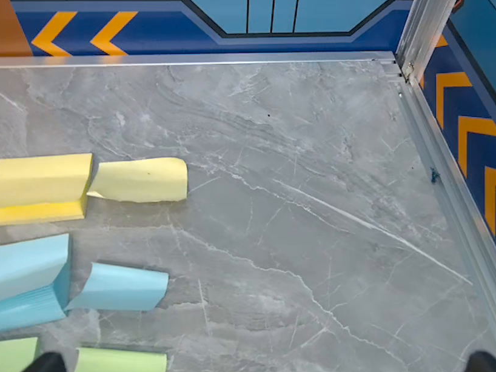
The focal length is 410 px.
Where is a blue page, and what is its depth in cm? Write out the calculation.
Pixel: (117, 289)
Edges: (84, 286), (166, 287)
Apparent size = sqrt((166 - 84)**2 + (287 - 286)**2) = 82 px
Actual size ~ 7.8 cm
Depth = focal length * actual size / apparent size = 410 * 7.8 / 82 = 39.0 cm
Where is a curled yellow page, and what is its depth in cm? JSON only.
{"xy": [37, 188], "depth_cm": 44.0}
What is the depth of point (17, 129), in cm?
50.3
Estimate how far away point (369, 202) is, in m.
0.473
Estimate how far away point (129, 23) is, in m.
0.595
